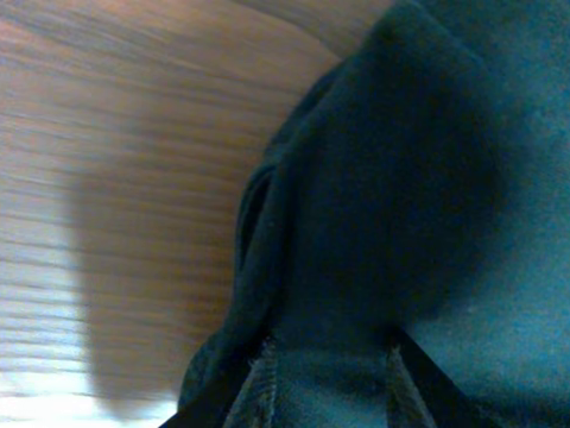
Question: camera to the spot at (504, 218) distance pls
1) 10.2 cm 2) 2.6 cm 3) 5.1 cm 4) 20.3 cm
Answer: 1) 10.2 cm

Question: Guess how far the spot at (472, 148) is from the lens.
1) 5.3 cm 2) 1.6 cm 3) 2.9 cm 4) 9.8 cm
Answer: 4) 9.8 cm

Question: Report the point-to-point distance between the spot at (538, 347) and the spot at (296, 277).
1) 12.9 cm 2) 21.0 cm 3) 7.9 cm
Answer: 3) 7.9 cm

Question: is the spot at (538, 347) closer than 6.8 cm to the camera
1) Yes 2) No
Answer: 2) No

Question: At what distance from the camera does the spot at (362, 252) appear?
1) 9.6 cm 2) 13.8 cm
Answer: 1) 9.6 cm

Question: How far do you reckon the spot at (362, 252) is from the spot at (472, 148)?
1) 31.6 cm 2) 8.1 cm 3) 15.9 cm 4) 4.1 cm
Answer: 4) 4.1 cm

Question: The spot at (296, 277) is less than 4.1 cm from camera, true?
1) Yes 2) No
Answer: 2) No

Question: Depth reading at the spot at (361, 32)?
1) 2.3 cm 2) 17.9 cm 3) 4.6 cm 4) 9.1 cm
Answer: 4) 9.1 cm

